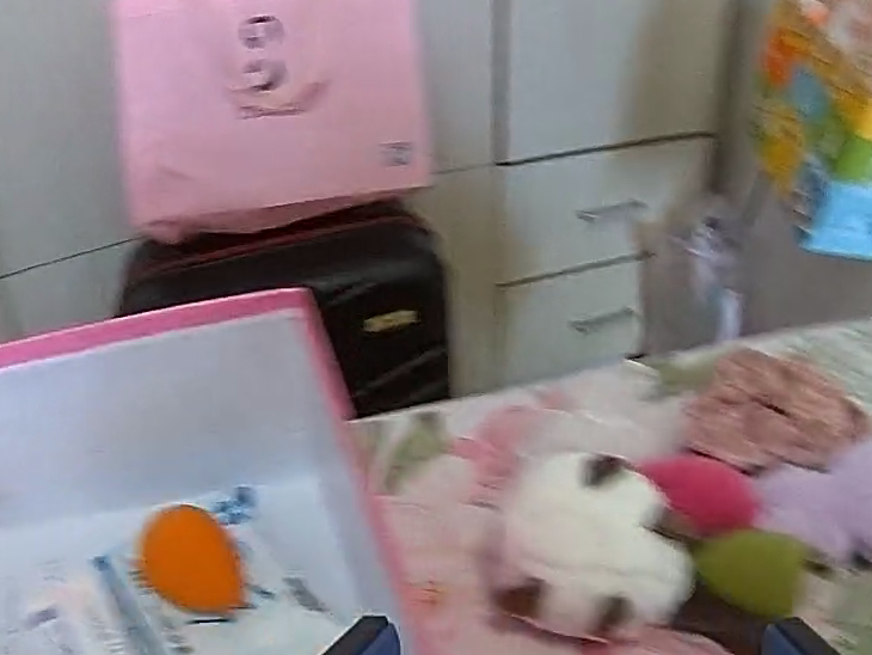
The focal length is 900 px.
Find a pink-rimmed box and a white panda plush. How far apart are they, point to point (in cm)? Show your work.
Pink-rimmed box: pixel (41, 447), depth: about 36.3 cm
White panda plush: pixel (585, 559), depth: about 33.9 cm
Gap in the image plane: about 25.5 cm
Depth gap = 36.3 - 33.9 = 2.4 cm
Distance = sqrt(gap in the image plane^2 + depth gap^2) = sqrt(25.5^2 + 2.4^2) = 25.6 cm
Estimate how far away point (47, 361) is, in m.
0.34
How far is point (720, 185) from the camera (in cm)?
130.0
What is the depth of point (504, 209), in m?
1.18
